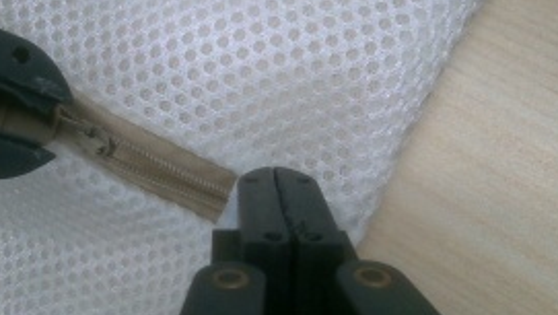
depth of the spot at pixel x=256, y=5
11.5cm
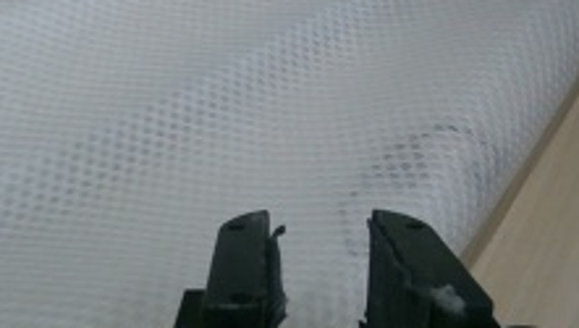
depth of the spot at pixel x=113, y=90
20.1cm
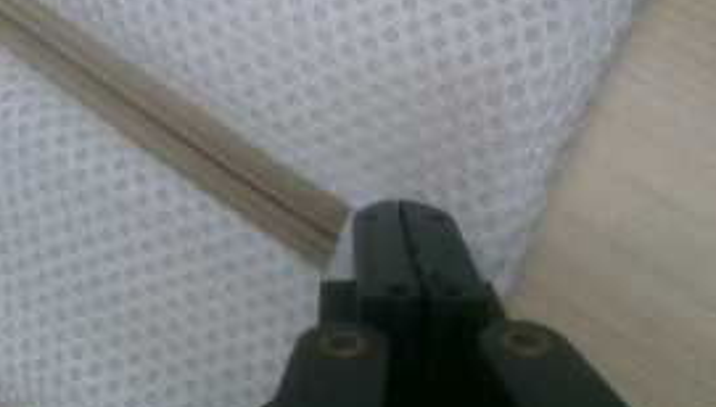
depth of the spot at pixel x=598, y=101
10.6cm
